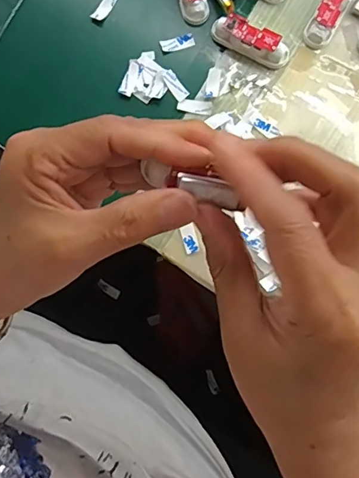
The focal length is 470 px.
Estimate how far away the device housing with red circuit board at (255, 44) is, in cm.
36.2
